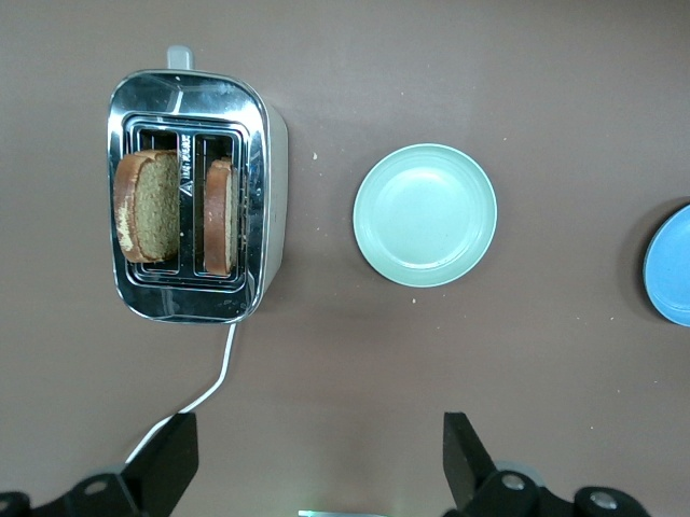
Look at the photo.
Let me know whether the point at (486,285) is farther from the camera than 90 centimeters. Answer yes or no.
no

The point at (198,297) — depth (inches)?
~16.7 inches

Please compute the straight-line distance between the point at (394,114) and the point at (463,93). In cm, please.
~9.7 centimeters

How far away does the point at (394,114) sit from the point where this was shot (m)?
~0.564 meters

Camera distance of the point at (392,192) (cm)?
~57.9 centimeters

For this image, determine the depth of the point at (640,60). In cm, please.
~55.8 centimeters

